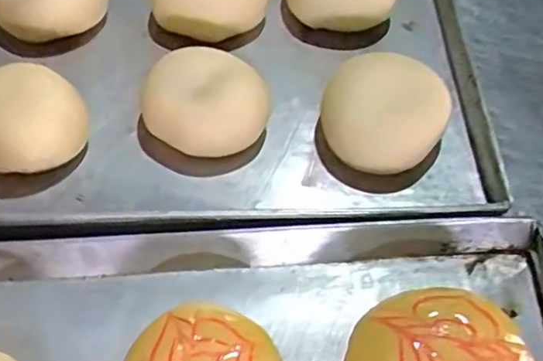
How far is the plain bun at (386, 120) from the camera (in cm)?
46.9
